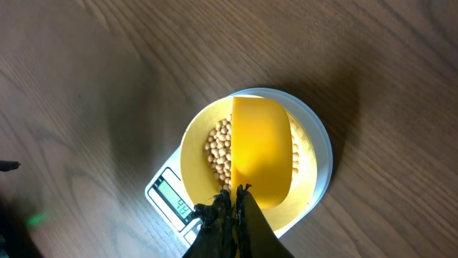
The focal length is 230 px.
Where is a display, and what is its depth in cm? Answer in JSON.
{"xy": [175, 201], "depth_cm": 28.8}
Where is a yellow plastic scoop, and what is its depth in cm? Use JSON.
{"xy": [261, 143], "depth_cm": 11.6}
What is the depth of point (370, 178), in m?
0.239
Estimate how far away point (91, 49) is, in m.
0.343
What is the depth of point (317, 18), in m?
0.250
